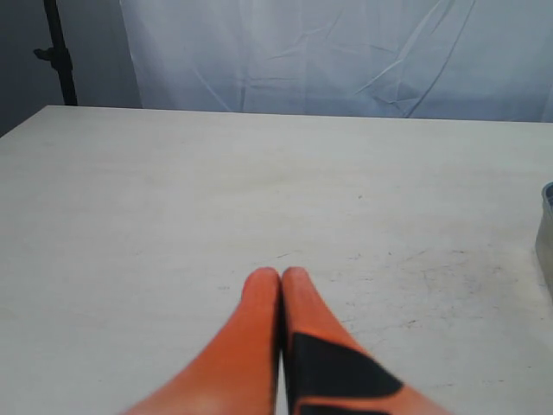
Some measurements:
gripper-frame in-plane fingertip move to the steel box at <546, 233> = 23.4 centimetres right, 9.6 centimetres down
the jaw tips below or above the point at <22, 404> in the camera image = above
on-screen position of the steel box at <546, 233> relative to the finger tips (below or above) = above
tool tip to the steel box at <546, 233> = 34.5 centimetres
